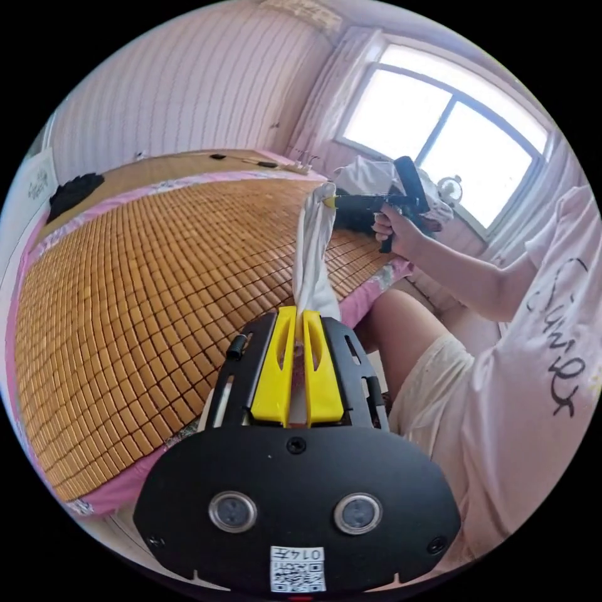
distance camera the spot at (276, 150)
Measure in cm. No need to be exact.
174 cm.
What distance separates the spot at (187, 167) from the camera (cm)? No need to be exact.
76 cm.
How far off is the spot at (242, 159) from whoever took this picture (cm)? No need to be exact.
107 cm.
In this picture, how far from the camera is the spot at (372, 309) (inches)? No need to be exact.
21 in.
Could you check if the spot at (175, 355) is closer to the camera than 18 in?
Yes.
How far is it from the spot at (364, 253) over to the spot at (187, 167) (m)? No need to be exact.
1.20 m.
